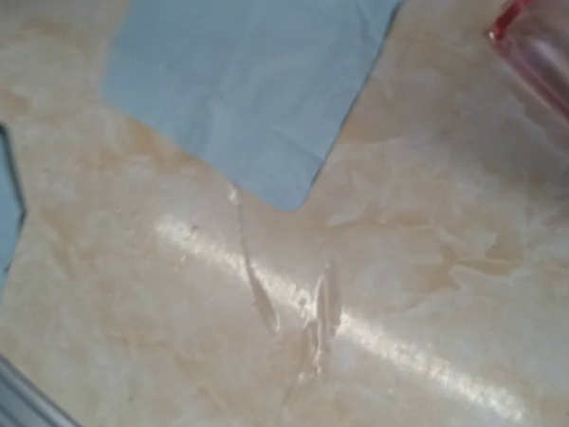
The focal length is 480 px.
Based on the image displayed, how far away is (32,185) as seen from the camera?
0.28m

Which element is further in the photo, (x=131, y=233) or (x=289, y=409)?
(x=131, y=233)

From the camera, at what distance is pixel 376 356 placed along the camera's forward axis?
207 mm

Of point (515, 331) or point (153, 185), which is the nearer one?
point (515, 331)

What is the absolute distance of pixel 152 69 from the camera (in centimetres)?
23.6

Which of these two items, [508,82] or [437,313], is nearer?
[508,82]

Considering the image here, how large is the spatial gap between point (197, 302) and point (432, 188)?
5.06 inches

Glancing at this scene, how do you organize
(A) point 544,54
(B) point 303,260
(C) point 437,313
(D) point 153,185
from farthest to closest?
(D) point 153,185 > (B) point 303,260 > (C) point 437,313 > (A) point 544,54

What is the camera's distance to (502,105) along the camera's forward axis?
0.572 ft

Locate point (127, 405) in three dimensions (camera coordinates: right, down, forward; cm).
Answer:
(-9.5, 11.6, 27.4)

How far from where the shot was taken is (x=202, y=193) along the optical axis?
0.763ft

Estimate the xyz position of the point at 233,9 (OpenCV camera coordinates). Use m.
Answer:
(-0.024, -0.095, 0.214)

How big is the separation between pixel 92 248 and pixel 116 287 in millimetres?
27

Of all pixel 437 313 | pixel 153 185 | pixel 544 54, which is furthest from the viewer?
pixel 153 185

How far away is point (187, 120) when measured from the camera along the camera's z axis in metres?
0.23

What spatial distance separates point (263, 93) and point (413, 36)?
2.76 inches

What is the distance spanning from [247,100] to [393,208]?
8.1 centimetres

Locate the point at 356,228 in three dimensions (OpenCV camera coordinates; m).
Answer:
(0.030, 0.006, 0.204)

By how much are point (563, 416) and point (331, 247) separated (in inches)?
4.86

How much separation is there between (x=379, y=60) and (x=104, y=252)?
0.590 ft

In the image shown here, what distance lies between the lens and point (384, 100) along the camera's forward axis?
19.3 centimetres

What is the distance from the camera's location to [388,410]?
208 millimetres

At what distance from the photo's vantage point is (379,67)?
0.19m
